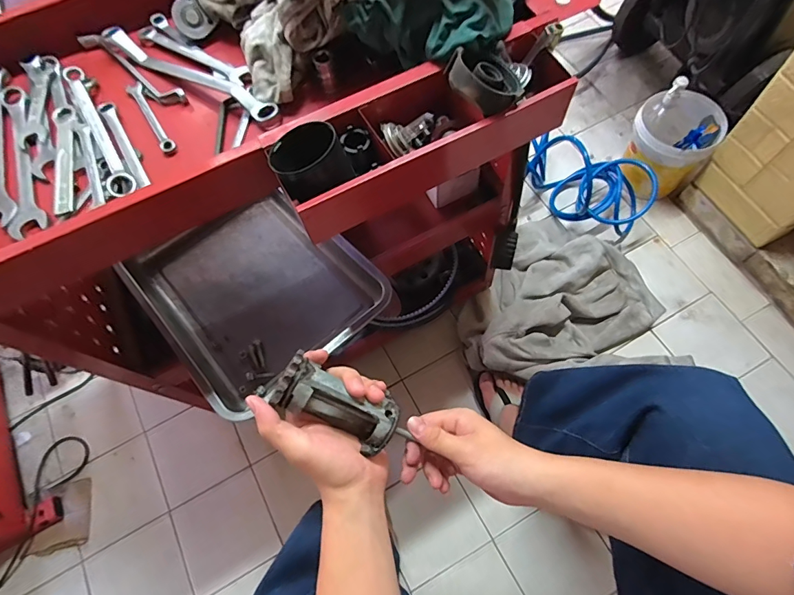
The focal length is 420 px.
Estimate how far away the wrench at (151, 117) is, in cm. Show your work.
Opposite edges: (132, 85), (173, 154)
Actual size parallel to the image plane ≈ 9.2 cm
Size in pixels = sqrt((173 - 132)^2 + (154 - 85)^2) = 80 px
Distance from the camera = focal length * actual size / size in pixels = 420 * 9.2 / 80 = 48.3 cm
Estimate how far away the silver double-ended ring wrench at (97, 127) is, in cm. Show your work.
Opposite edges: (64, 68), (126, 195)
Actual size parallel to the image plane ≈ 15.6 cm
Size in pixels = sqrt((126 - 64)^2 + (195 - 68)^2) = 141 px
Distance from the camera = focal length * actual size / size in pixels = 420 * 15.6 / 141 = 46.5 cm
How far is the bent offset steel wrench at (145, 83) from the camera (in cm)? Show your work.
Opposite edges: (80, 35), (183, 104)
Actual size parallel to the image plane ≈ 14.9 cm
Size in pixels = sqrt((183 - 80)^2 + (104 - 35)^2) = 124 px
Distance from the camera = focal length * actual size / size in pixels = 420 * 14.9 / 124 = 50.5 cm
